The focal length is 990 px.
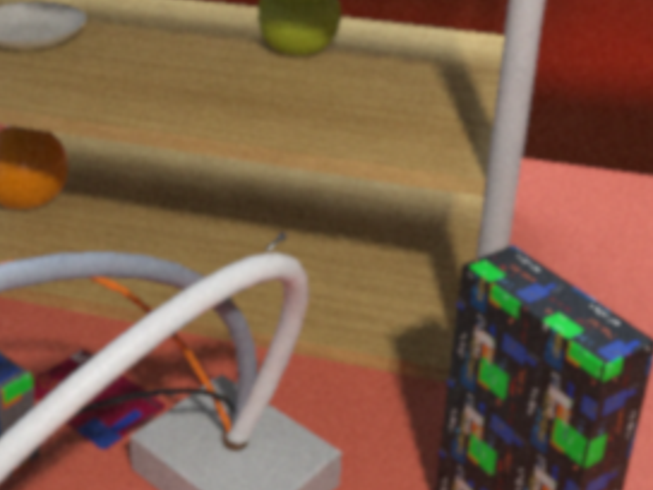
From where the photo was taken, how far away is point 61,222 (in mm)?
820

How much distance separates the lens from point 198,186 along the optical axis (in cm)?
88.0

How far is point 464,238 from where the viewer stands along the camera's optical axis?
82.7 centimetres

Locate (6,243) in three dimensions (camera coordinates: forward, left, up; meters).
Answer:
(0.790, 0.256, 0.001)

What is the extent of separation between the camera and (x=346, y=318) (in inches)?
28.78

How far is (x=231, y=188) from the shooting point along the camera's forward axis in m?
0.88

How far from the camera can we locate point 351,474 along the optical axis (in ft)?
2.04

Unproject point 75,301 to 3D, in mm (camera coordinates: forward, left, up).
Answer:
(736, 185, -41)

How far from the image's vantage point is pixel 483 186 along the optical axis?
0.61 meters

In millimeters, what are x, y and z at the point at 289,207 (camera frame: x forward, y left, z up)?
(856, 32, 32)

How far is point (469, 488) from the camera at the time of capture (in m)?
0.57

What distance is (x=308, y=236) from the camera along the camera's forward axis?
81.9 centimetres
